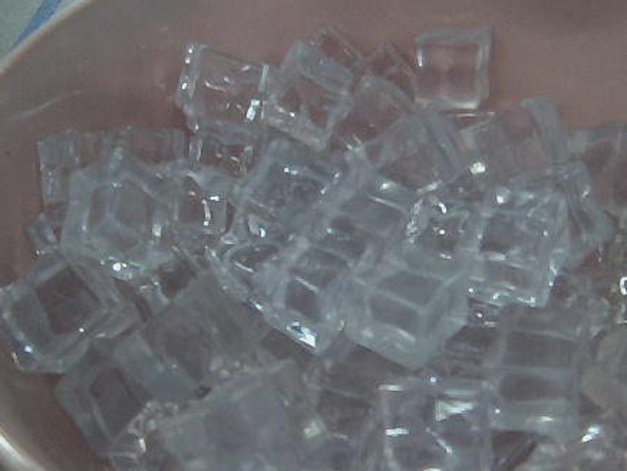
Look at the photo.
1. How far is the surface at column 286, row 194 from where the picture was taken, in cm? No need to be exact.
Roughly 20 cm
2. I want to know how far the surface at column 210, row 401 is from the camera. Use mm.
Roughly 145 mm
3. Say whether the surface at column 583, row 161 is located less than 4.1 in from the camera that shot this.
No
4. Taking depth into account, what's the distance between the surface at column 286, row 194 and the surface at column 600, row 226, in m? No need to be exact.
Roughly 0.09 m
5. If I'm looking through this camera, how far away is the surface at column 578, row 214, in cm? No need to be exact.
Roughly 19 cm
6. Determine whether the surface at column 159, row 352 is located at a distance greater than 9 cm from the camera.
Yes
